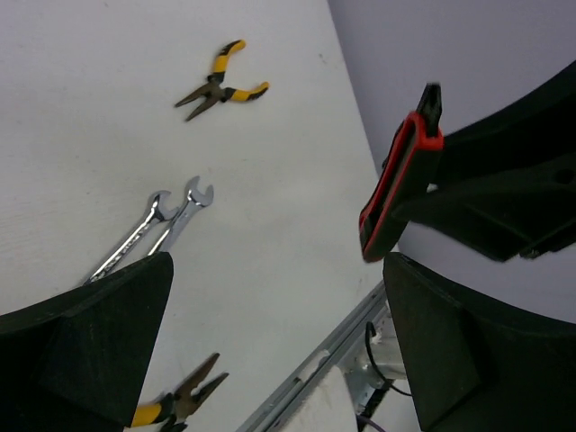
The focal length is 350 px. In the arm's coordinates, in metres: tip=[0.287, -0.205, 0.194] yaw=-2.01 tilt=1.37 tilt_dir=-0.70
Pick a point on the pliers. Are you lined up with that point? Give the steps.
Pliers: pixel (211, 90)
Where the gripper would land if it went straight down: (84, 300)
Error right in the image ≈ 0.088 m
Error up in the image ≈ 0.249 m
Image right, in the arm's axes = (cos(yaw), sin(yaw)) = (cos(-2.01), sin(-2.01)) = (-0.425, -0.905)
Image up, in the arm's axes = (-sin(yaw), cos(yaw)) = (0.905, -0.425)
Move = error right × image right + error up × image up = 0.088 × (-0.425, -0.905) + 0.249 × (0.905, -0.425) = (0.188, -0.185) m
New position = tip + move = (0.287, -0.205) + (0.188, -0.185) = (0.475, -0.390) m
Length of the move = √(0.188² + (-0.185)²) = 0.264 m
Lined up (within 0.02 m)? 0.264 ≥ 0.02, so no
